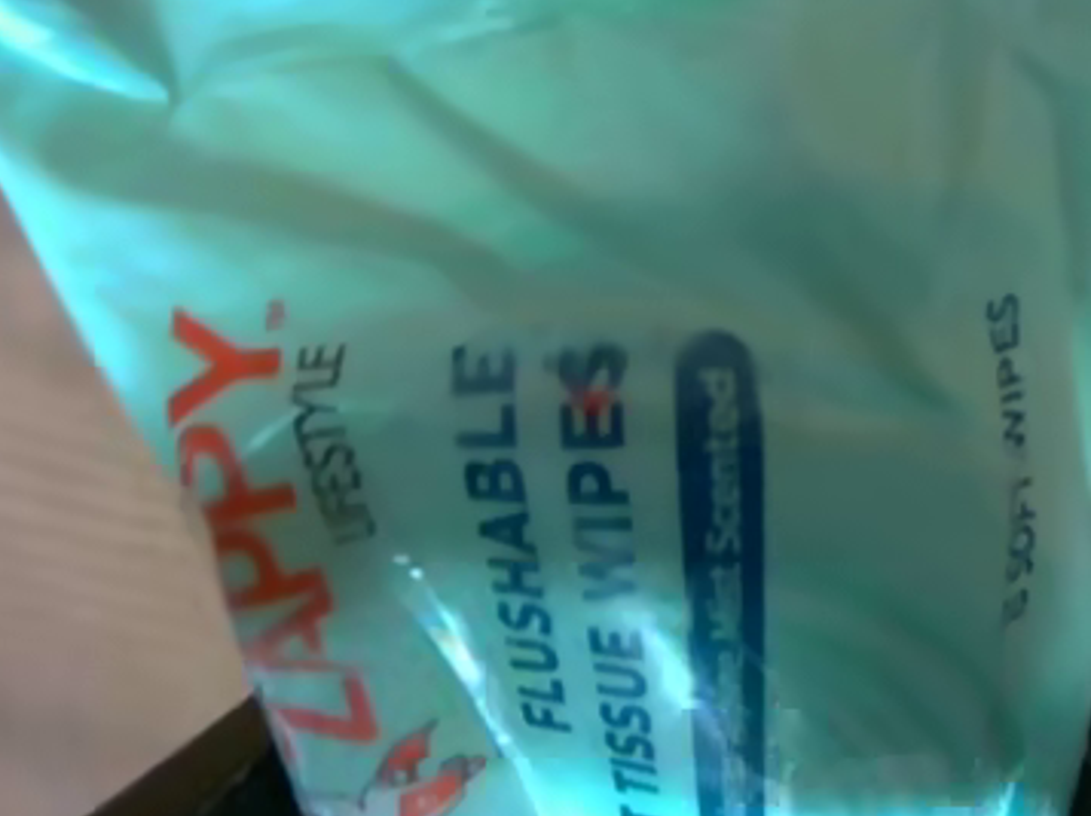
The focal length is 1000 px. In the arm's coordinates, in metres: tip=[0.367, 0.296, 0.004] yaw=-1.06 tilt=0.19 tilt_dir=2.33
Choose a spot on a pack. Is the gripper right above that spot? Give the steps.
Pack: at (618, 392)
Spot straight below the gripper: (689, 614)
Error right in the picture ≈ -0.001 m
Error up in the picture ≈ 0.042 m
Picture right, in the arm's axes = (cos(yaw), sin(yaw)) = (cos(-1.06), sin(-1.06)) = (0.489, -0.872)
Picture up, in the arm's axes = (-sin(yaw), cos(yaw)) = (0.872, 0.489)
Move = error right × picture right + error up × picture up = -0.001 × (0.489, -0.872) + 0.042 × (0.872, 0.489) = (0.036, 0.021) m
Target = tip + move = (0.367, 0.296) + (0.036, 0.021) = (0.403, 0.317) m
Distance to move = √(0.036² + 0.021²) = 0.042 m
Lined up (within 0.02 m)? 0.042 ≥ 0.02, so no
